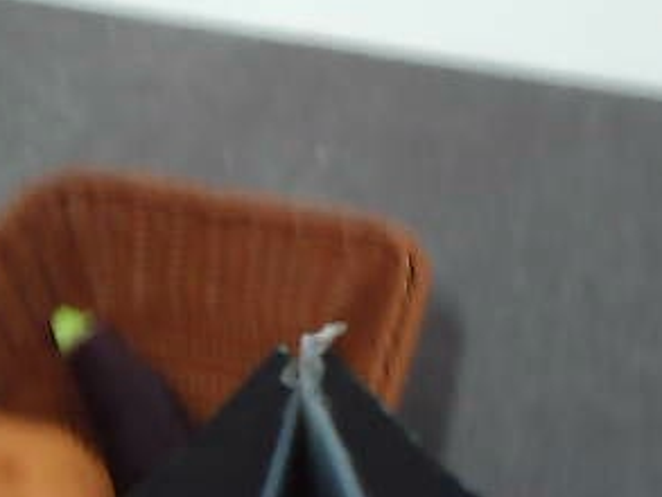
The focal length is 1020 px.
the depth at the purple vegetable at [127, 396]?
384 mm
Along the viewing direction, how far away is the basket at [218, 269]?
486 mm
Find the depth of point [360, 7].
765 mm
